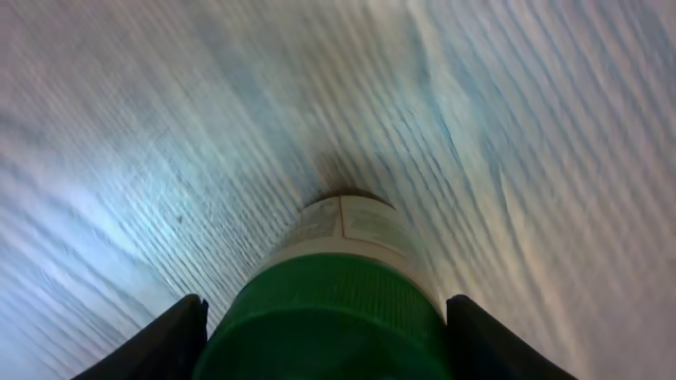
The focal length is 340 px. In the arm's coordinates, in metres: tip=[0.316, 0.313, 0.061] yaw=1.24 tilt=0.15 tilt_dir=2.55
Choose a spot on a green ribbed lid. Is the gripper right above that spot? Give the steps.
Green ribbed lid: at (330, 318)
Spot straight below the gripper: (329, 224)
Error right in the image ≈ -0.001 m
Error up in the image ≈ 0.016 m (measured parallel to the ground, though from here the point appears below the landing spot)
Image right, in the arm's axes = (cos(yaw), sin(yaw)) = (cos(1.24), sin(1.24)) = (0.325, 0.946)
Image up, in the arm's axes = (-sin(yaw), cos(yaw)) = (-0.946, 0.325)
Move = error right * image right + error up * image up = -0.001 * (0.325, 0.946) + 0.016 * (-0.946, 0.325) = (-0.015, 0.004) m
New position = tip + move = (0.316, 0.313) + (-0.015, 0.004) = (0.301, 0.317) m
Distance to move = sqrt((-0.015)^2 + 0.004^2) = 0.016 m
Lined up (within 0.02 m)? 0.016 < 0.02, so yes
